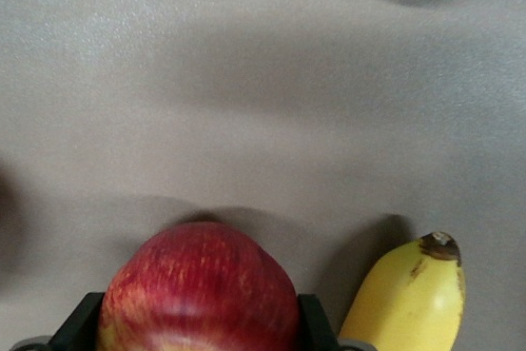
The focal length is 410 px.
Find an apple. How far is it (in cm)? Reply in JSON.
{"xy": [198, 327], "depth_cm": 12.1}
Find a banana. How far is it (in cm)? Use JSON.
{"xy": [407, 307], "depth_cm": 15.3}
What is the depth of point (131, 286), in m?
0.13
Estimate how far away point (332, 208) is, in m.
0.18
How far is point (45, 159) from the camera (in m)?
0.17
